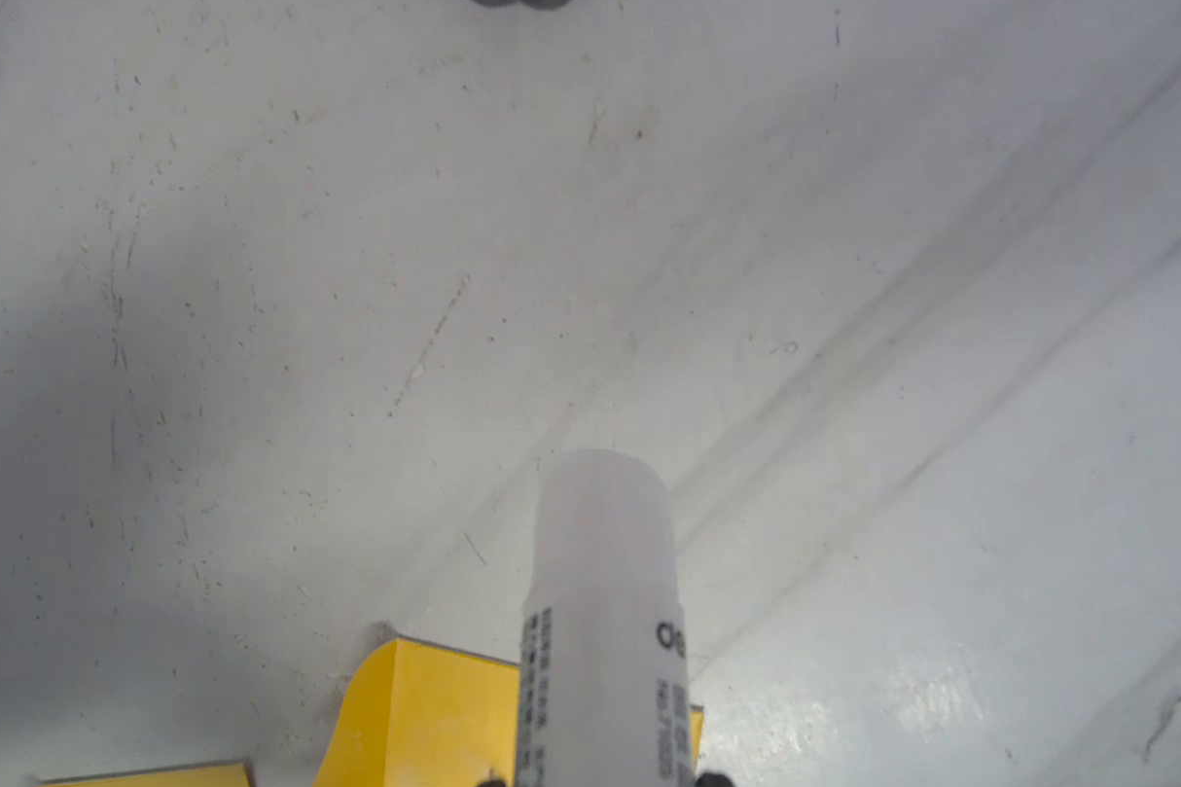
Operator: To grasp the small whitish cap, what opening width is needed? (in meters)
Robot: 0.022 meters.
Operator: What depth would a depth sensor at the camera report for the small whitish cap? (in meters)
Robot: 0.102 meters.
